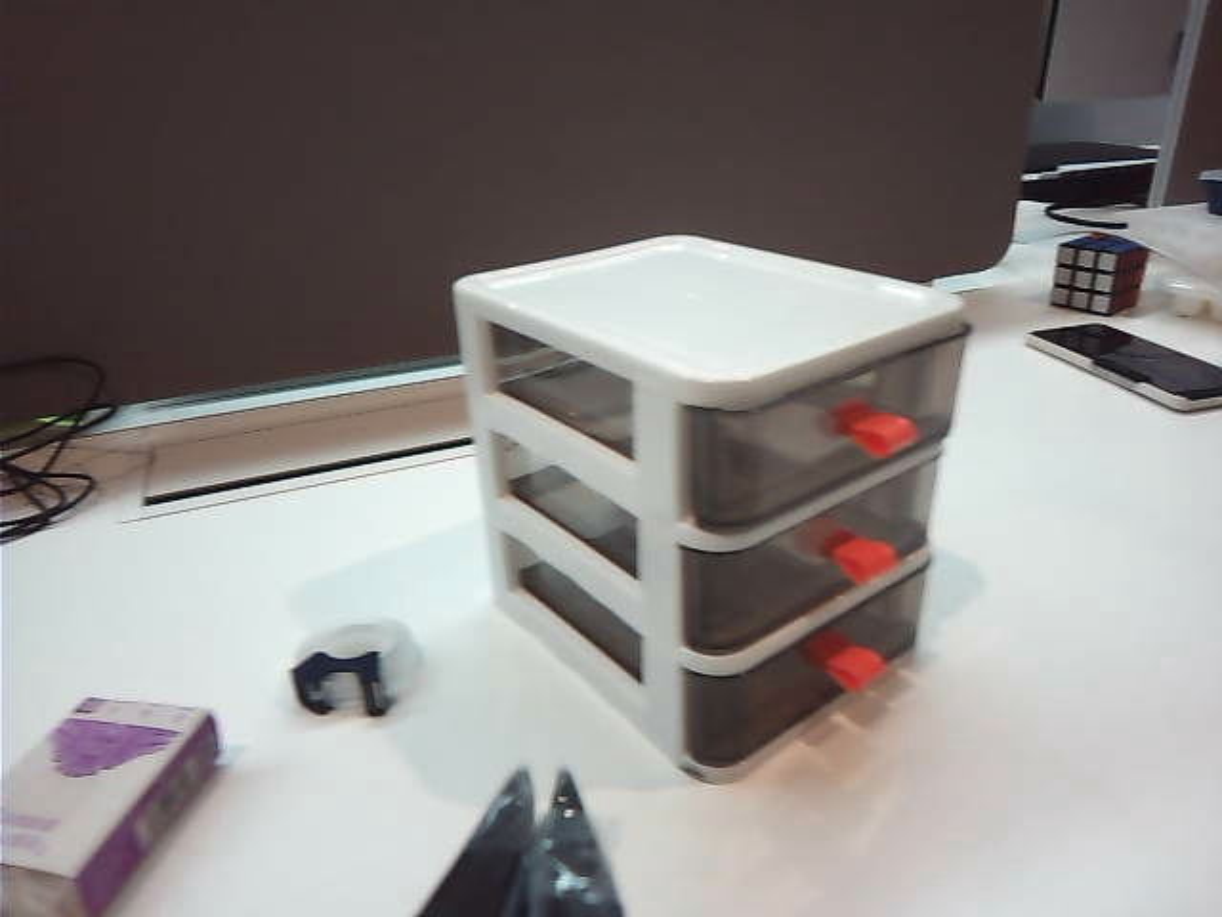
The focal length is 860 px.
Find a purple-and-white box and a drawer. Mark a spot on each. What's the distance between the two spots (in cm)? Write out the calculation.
Purple-and-white box: at (104, 784), depth ~ 29.0 cm
Drawer: at (736, 711), depth ~ 30.8 cm
Difference in the image plane ~ 21.4 cm
Depth difference = 30.8 - 29.0 = 1.8 cm
Distance = sqrt(difference in the image plane**2 + depth difference**2) = sqrt(21.4**2 + 1.8**2) = 21.5 cm
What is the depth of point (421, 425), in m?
0.629
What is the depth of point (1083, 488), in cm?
50.8
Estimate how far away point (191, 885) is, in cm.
28.6
